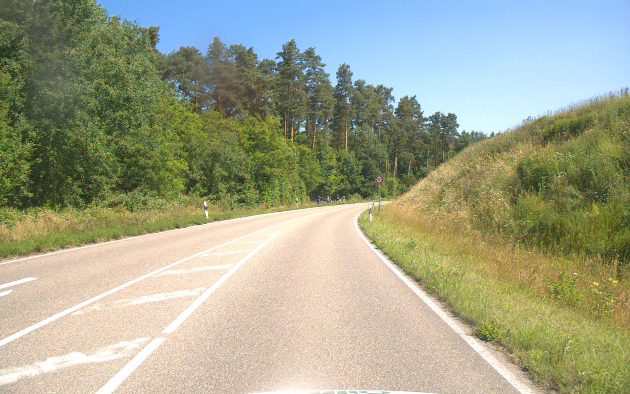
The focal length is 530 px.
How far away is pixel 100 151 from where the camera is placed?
25.5 m

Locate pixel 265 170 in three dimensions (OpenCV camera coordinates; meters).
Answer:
(-5.53, -2.29, 54.11)

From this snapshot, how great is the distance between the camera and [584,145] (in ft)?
70.3

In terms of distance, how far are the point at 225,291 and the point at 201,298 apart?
2.21 feet

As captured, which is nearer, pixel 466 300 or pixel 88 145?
pixel 466 300

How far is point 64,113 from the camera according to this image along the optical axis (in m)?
24.9

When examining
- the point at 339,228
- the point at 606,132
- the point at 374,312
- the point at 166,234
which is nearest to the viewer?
the point at 374,312

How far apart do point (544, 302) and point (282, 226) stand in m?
18.3

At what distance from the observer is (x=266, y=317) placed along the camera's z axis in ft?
22.1

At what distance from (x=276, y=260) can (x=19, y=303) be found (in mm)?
6002

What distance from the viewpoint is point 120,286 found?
8748mm

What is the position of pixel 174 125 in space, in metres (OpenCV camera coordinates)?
(-12.90, -5.75, 47.05)

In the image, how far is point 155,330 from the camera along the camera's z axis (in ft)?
19.5

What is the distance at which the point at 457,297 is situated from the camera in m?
7.48

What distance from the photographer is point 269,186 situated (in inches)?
2268

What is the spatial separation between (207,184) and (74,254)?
3242 cm

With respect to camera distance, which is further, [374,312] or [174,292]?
[174,292]

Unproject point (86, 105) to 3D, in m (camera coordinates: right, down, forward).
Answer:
(-11.99, -4.32, 27.22)

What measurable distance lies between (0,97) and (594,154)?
2177cm

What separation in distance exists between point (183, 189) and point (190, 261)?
3092cm

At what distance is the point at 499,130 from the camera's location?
120 ft

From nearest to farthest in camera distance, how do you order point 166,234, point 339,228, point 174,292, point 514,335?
point 514,335 → point 174,292 → point 166,234 → point 339,228

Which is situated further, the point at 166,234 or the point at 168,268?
the point at 166,234
